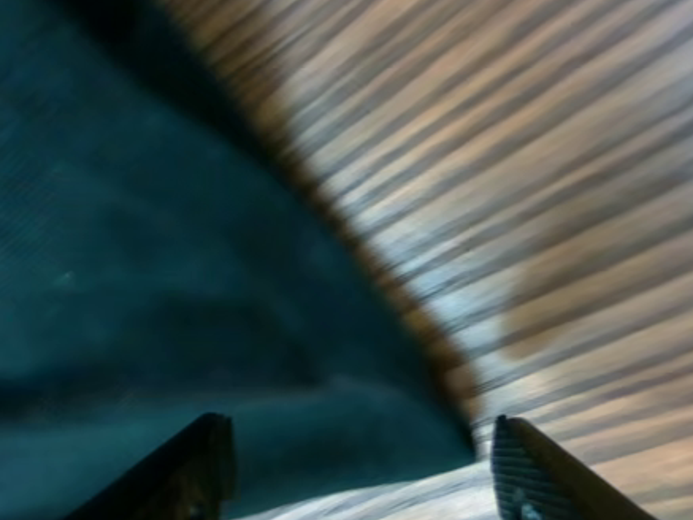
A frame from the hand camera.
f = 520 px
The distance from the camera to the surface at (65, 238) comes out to 0.106 m.
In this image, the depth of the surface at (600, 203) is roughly 0.084 m.
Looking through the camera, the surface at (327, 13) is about 0.077 m away.
